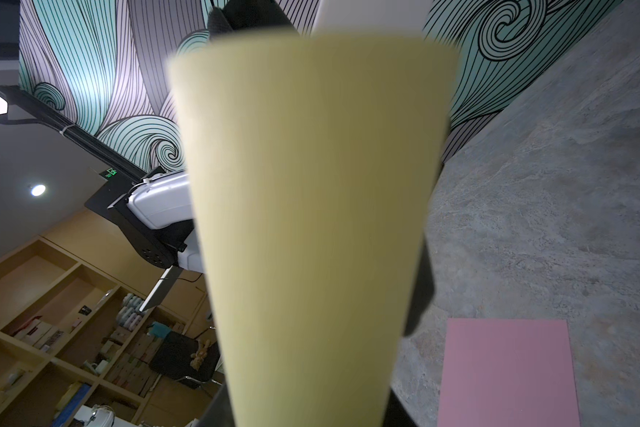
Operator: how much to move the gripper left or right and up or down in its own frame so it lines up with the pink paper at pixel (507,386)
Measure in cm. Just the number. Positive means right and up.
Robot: [+20.3, -15.9]
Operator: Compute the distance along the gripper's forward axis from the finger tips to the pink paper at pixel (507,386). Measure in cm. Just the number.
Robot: 8.4
